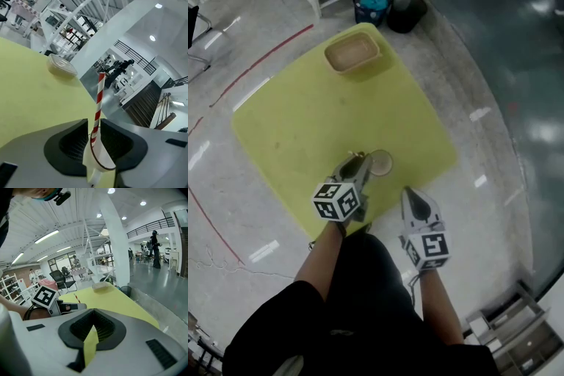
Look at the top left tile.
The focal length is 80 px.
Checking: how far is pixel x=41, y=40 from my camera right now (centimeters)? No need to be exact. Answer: 155 cm
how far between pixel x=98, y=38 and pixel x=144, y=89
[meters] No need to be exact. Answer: 2.28 m
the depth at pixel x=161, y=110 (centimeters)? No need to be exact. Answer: 281 cm
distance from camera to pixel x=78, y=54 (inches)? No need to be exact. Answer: 40 in
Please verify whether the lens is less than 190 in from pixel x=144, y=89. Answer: Yes
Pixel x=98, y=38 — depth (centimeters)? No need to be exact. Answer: 89 cm
